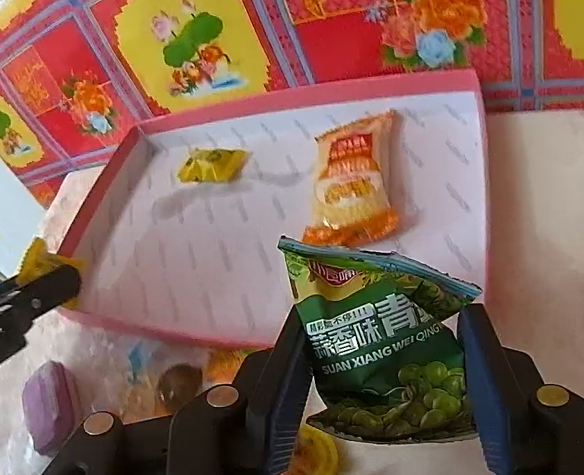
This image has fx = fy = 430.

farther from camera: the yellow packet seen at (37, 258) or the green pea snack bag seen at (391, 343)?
The yellow packet.
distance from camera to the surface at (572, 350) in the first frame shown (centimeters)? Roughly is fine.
14 centimetres.
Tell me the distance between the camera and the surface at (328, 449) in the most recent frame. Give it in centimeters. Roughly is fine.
16 centimetres.
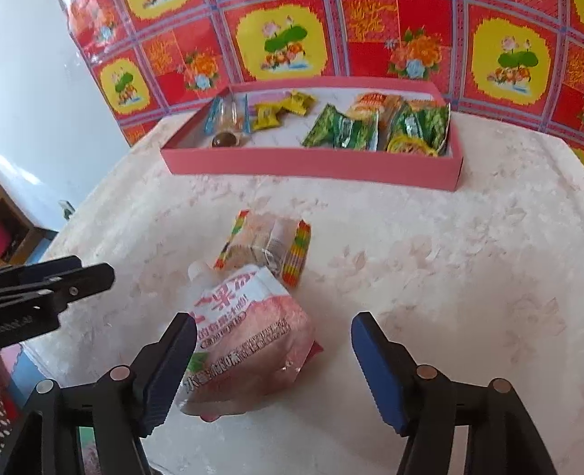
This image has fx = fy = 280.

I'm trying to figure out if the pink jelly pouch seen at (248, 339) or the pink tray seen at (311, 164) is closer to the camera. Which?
The pink jelly pouch.
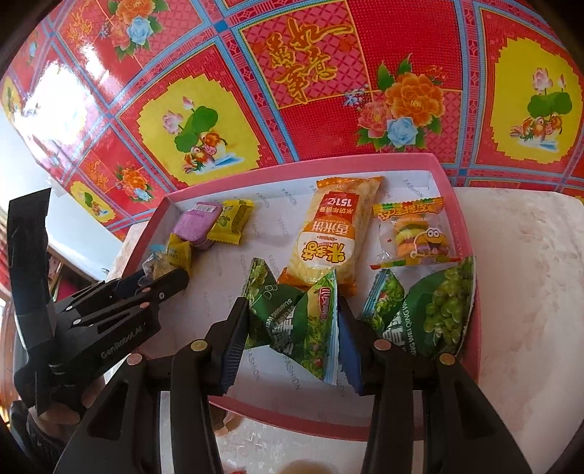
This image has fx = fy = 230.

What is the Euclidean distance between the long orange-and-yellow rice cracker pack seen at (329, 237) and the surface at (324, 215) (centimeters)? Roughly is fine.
2 centimetres.
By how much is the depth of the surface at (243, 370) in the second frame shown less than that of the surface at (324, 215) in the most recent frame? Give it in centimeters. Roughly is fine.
3 centimetres.
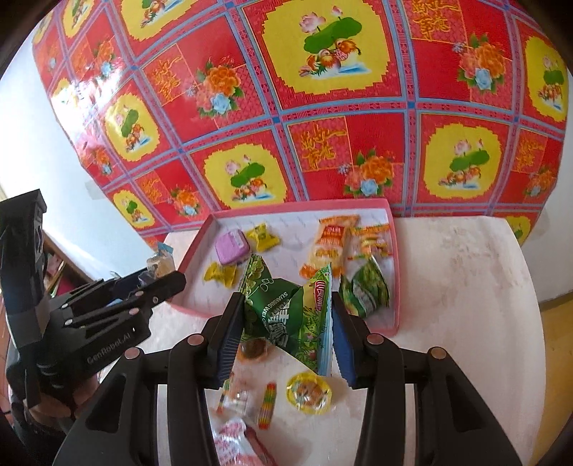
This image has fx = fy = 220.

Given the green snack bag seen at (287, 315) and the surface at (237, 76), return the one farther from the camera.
The surface at (237, 76).
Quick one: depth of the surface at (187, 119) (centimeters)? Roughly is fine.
23 centimetres.
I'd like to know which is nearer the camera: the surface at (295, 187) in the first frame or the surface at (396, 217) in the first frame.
The surface at (396, 217) in the first frame.
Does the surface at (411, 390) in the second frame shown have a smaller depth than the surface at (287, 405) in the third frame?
Yes.
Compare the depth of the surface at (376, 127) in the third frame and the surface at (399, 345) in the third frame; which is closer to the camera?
The surface at (399, 345) in the third frame.
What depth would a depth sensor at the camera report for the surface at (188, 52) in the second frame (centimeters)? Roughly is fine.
31 centimetres.
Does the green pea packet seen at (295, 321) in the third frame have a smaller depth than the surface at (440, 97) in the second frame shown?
Yes.
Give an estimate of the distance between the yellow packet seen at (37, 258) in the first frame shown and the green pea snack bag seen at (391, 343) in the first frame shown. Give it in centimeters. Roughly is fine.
22 centimetres.
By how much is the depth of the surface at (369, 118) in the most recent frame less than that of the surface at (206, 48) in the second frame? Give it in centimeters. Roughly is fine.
11 centimetres.
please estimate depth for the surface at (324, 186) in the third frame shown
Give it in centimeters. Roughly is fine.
17 centimetres.
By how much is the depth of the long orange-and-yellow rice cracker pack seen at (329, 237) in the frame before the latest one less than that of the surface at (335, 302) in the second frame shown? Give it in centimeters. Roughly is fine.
3 centimetres.
